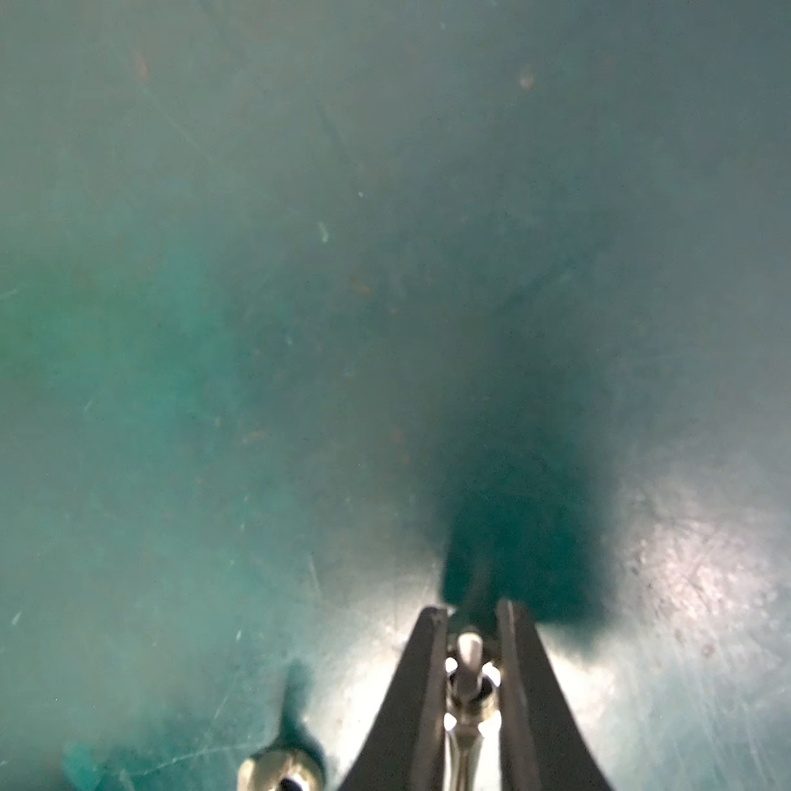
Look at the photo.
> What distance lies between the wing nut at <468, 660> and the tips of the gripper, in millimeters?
4 millimeters.
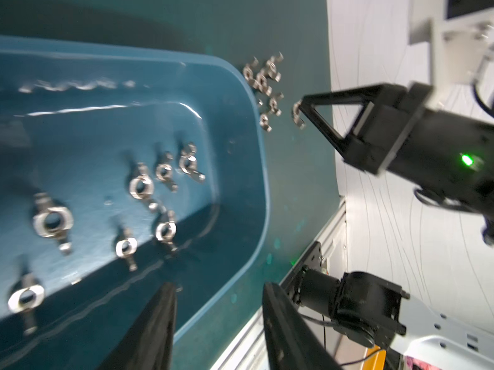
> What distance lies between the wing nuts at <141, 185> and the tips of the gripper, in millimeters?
116 millimeters.
